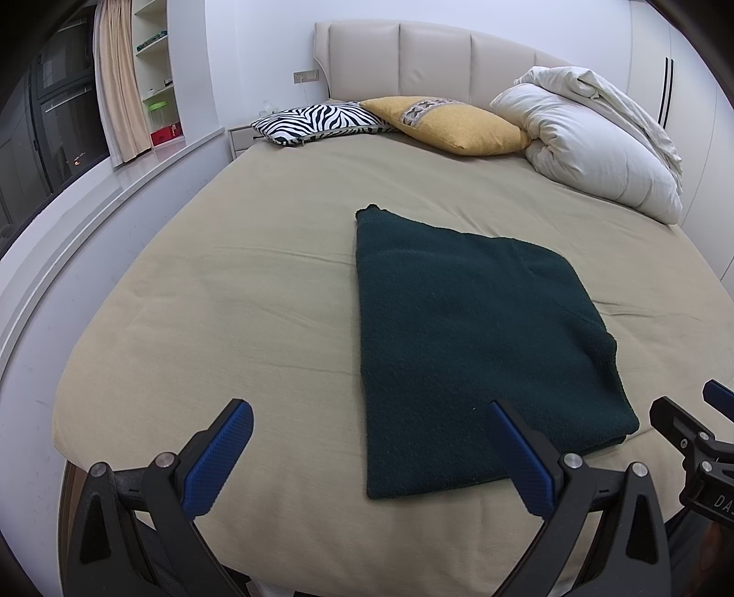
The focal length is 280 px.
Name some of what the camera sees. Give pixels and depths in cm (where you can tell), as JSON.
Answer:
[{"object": "dark green knitted garment", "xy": [468, 331], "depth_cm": 24.7}, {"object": "beige bed", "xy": [239, 294], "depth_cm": 28.6}, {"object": "bundled white duvet", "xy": [592, 138]}, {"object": "yellow pillow", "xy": [450, 124], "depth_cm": 57.6}, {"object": "zebra pillow", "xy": [321, 122], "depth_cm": 66.6}]

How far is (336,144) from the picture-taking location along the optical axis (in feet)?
2.17

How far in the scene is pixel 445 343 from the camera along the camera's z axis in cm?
23.7

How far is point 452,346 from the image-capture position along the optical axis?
0.772 feet

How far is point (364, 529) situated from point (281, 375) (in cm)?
13.8

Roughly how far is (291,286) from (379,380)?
0.14 metres

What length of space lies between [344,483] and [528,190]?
0.65m

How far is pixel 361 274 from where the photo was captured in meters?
0.28

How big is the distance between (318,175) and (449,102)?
1.739 ft

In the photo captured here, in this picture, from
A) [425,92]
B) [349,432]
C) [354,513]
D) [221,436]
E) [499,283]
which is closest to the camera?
[221,436]

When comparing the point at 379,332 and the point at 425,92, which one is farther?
the point at 425,92

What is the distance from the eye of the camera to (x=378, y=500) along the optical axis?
0.531ft

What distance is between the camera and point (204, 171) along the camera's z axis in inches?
55.63

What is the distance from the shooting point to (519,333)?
0.25 metres

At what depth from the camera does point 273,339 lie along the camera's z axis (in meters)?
0.25

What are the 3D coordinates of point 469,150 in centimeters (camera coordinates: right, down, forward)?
(24.8, -41.1, 57.4)

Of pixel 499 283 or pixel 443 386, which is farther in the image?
pixel 499 283

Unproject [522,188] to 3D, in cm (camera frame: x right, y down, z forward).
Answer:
(34.6, -28.9, 51.5)
